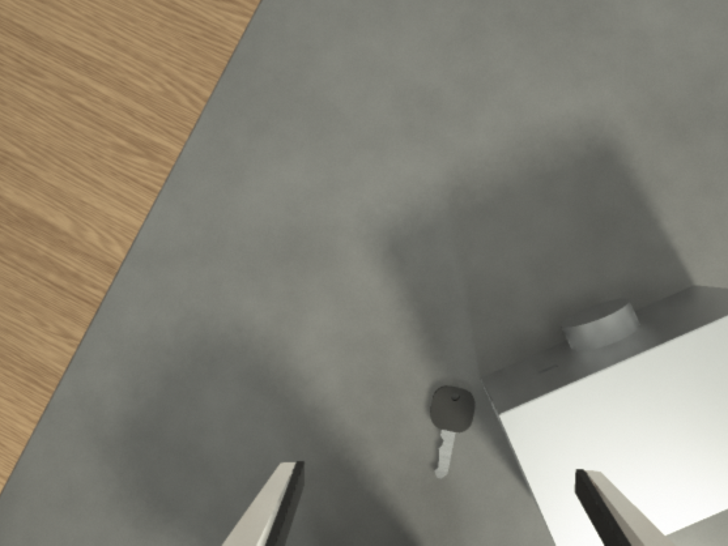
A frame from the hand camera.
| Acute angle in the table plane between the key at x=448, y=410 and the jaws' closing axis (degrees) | 80° |
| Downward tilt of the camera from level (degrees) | 84° |
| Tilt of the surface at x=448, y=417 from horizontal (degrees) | 0° |
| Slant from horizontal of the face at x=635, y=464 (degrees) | 0° |
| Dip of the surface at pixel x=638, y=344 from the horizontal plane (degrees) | 90° |
